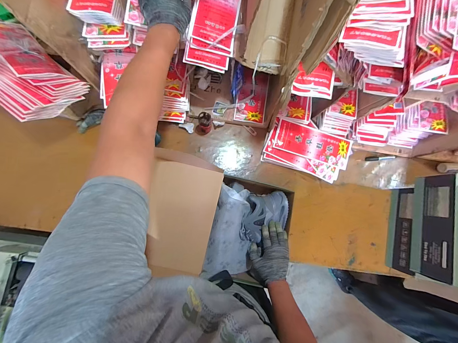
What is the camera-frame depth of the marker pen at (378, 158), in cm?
86.9
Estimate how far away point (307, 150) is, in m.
0.785
